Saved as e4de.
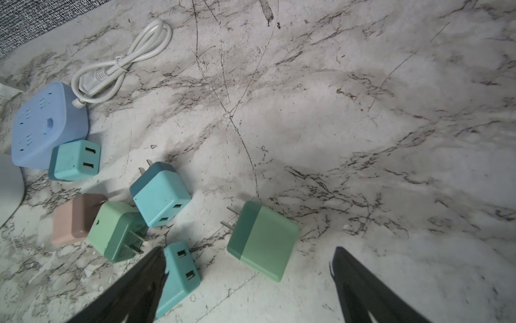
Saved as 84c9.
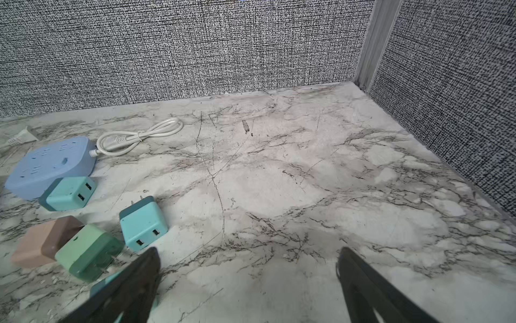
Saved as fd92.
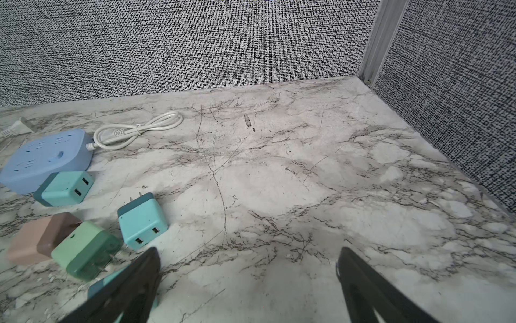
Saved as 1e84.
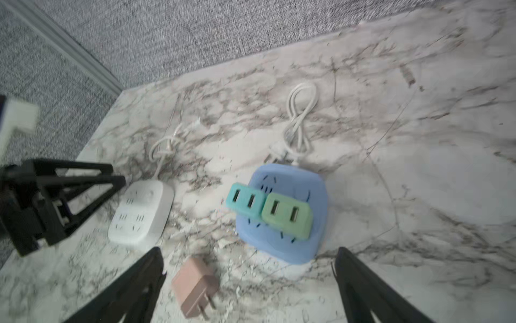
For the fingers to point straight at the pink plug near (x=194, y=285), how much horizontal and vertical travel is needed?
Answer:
Left: 6.3 centimeters; down: 13.3 centimeters.
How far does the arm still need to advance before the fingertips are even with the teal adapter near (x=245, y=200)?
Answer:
8.2 centimeters.
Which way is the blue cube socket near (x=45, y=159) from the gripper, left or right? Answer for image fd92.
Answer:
Left.
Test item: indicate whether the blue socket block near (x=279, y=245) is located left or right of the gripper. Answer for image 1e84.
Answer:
Right.
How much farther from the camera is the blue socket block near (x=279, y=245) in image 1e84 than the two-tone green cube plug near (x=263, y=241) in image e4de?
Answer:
5.8 centimeters.
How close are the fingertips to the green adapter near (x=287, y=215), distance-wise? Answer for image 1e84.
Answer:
7.3 centimeters.
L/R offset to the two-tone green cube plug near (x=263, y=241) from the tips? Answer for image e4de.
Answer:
Right: 1.1 centimeters.
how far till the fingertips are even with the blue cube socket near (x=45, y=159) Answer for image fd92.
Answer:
17.9 centimeters.
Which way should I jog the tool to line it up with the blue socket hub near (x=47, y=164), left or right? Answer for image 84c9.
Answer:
Left.
